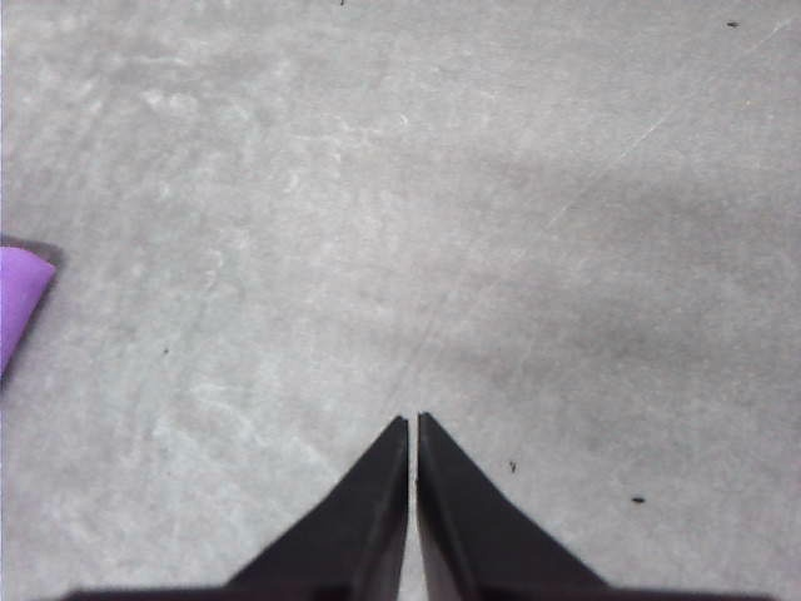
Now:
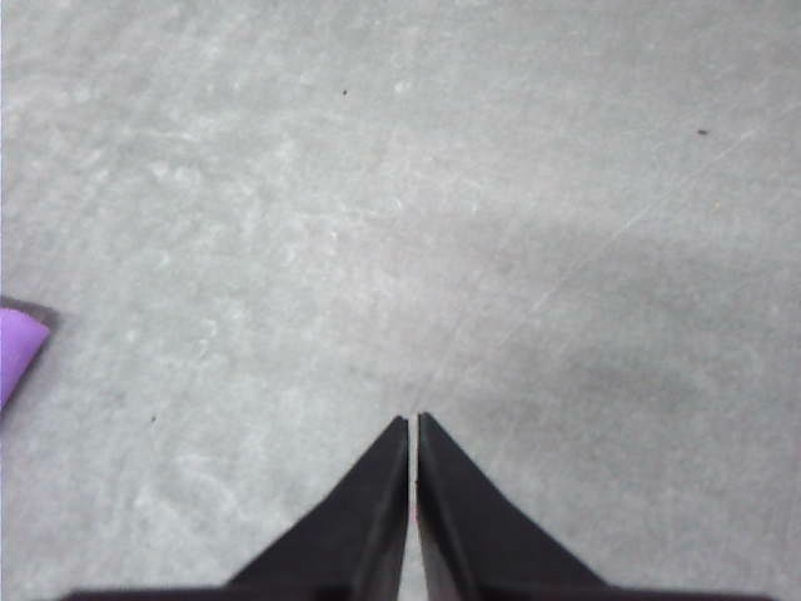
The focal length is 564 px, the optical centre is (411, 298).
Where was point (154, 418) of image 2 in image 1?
[167, 351]
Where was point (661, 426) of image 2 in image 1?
[685, 337]
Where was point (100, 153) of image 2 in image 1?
[92, 84]
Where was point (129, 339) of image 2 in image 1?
[136, 274]
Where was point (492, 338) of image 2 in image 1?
[507, 256]
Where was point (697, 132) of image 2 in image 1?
[727, 24]
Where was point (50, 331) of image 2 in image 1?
[56, 269]
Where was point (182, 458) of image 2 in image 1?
[197, 389]
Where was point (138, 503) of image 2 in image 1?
[156, 434]
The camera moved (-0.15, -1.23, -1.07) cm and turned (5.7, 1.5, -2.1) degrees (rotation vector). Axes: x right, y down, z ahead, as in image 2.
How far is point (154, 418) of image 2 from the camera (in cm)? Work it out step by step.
Match in image 1: (167, 351)
Lens distortion: small
Corrected for the turn = (167, 351) rotated by (-5.7, -1.5, 2.1) degrees = (143, 400)
Shift in y = 400 − 418 = -18 px
Pixels from centre = 400 − 298 = 102 px
Depth = (focal length × move down − pixels from centre × move ahead) ÷ shift = (564 × (-1.23) − 102 × (-1.07)) ÷ (-18) = (-693.72 − (-109.14)) ÷ (-18) = -584.58 ÷ (-18) = 32.5 cm
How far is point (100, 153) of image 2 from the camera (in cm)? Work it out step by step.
Match in image 1: (92, 84)
Lens distortion: small
Corrected for the turn = (92, 84) rotated by (-5.7, -1.5, 2.1) degrees = (90, 132)
Shift in y = 132 − 153 = -21 px
Pixels from centre = 132 − 298 = -166 px
Depth = (focal length × move down − pixels from centre × move ahead) ÷ shift = (564 × (-1.23) − (-166) × (-1.07)) ÷ (-21) = (-693.72 − 177.62) ÷ (-21) = -871.34 ÷ (-21) = 41.5 cm
